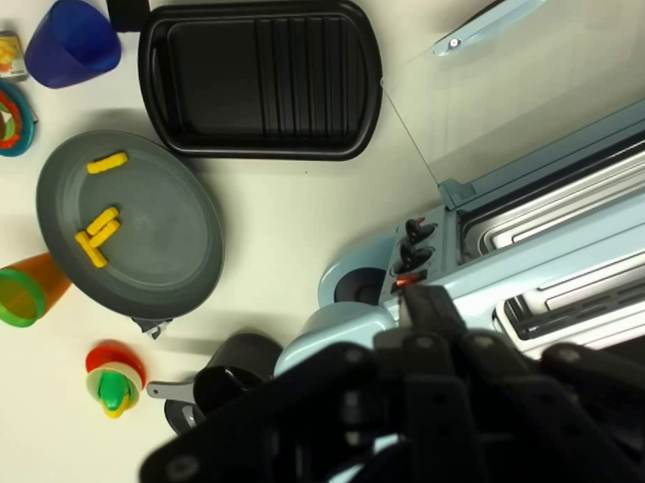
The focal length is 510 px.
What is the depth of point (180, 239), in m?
0.649
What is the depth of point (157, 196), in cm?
63.1
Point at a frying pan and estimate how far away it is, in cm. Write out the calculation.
Position in the image: (163, 251)
Edge pixels: (55, 151), (204, 299)
Apparent span = sqrt((204 - 55)^2 + (299 - 151)^2) = 210 px
Physical span ≈ 25.0 cm
Depth = focal length * physical span / apparent span = 510 * 25.0 / 210 = 60.7 cm
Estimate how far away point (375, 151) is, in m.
0.550
